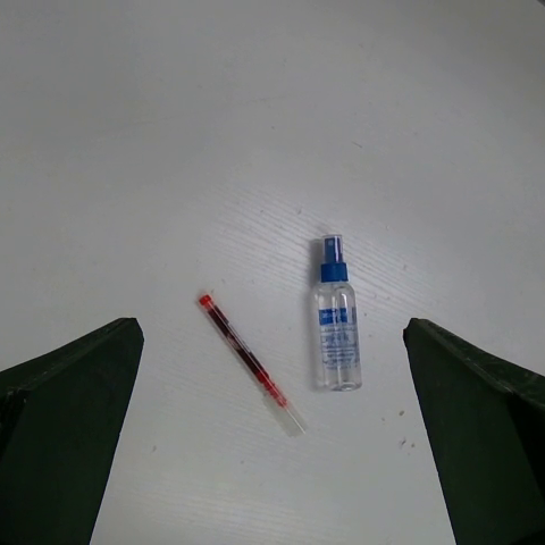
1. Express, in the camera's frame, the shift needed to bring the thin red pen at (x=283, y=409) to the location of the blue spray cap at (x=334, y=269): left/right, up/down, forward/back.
Right: 4.3 centimeters, up: 11.7 centimeters and back: 0.1 centimeters.
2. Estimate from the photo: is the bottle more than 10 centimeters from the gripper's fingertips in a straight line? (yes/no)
Yes.
